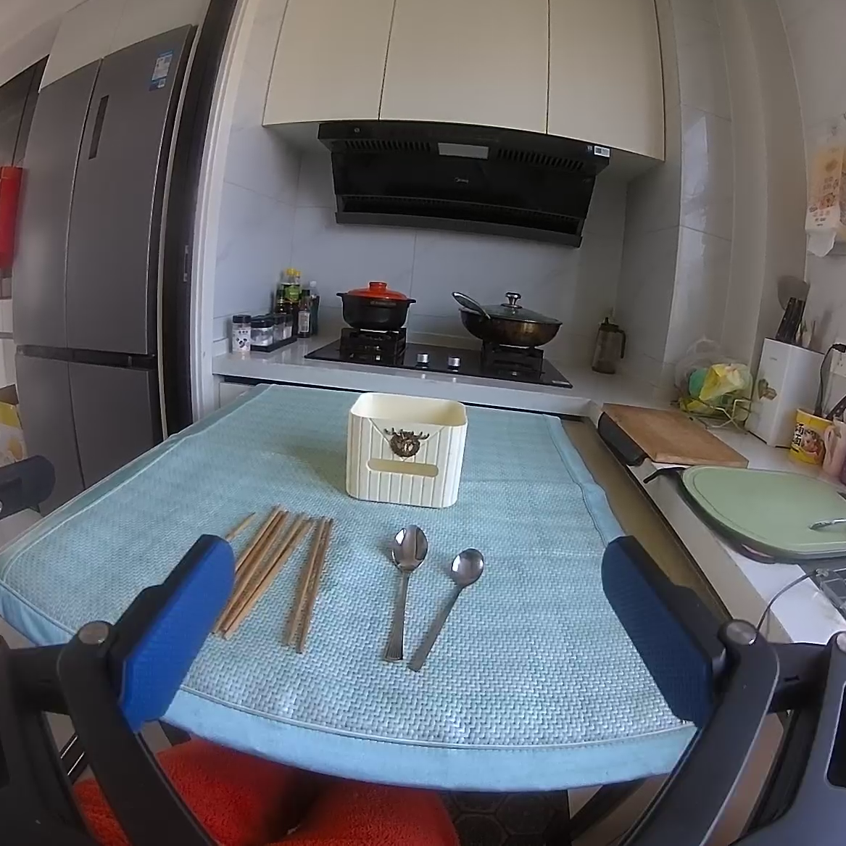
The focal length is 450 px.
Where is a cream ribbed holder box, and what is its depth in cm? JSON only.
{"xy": [405, 445], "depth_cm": 59.3}
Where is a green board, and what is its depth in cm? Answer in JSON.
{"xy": [768, 510], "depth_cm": 47.4}
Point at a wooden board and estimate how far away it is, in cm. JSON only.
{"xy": [667, 435], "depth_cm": 76.5}
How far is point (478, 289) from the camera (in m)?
1.595
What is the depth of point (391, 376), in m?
1.116
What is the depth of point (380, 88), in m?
1.087
